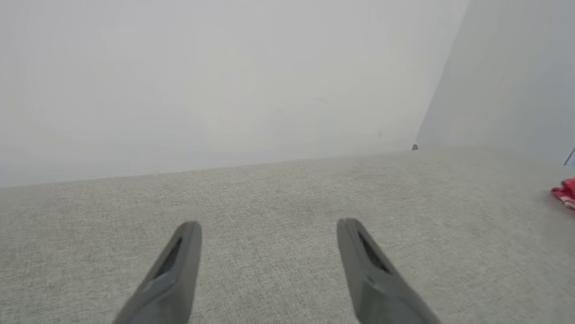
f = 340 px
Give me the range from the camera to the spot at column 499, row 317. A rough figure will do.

194mm.

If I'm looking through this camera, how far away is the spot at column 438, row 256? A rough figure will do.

235mm.

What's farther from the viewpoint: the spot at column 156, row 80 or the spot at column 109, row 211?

The spot at column 156, row 80.

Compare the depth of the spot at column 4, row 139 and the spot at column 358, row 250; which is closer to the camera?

The spot at column 358, row 250.

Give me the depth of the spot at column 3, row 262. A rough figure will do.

179mm.

